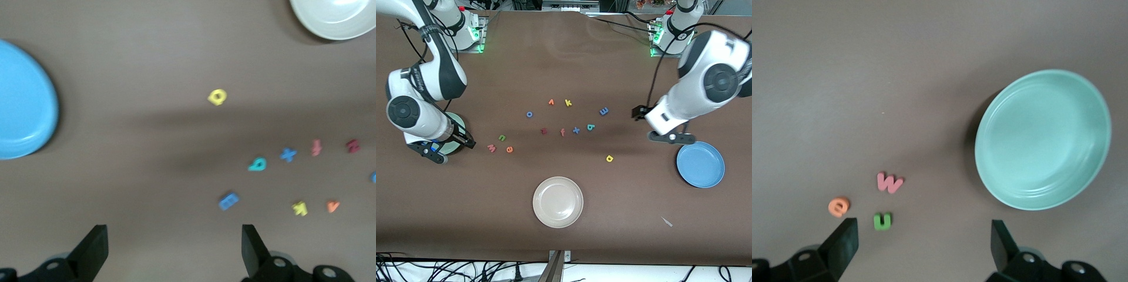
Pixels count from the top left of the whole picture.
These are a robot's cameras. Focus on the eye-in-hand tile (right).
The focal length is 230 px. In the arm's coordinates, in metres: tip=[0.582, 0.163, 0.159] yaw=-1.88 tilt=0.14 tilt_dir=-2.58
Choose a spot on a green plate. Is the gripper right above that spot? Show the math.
Green plate: at (1042, 139)
Spot straight below the gripper: (920, 161)
Error right in the picture ≈ 0.180 m
Error up in the picture ≈ 0.026 m
Picture right, in the arm's axes = (cos(yaw), sin(yaw)) = (cos(-1.88), sin(-1.88)) = (-0.304, -0.953)
Picture up, in the arm's axes = (-sin(yaw), cos(yaw)) = (0.953, -0.304)
Move = error right × picture right + error up × picture up = 0.180 × (-0.304, -0.953) + 0.026 × (0.953, -0.304) = (-0.030, -0.179) m
New position = tip + move = (0.582, 0.163) + (-0.030, -0.179) = (0.552, -0.016) m
Length of the move = √((-0.030)² + (-0.179)²) = 0.181 m
Lined up (within 0.02 m)? 0.181 ≥ 0.02, so no
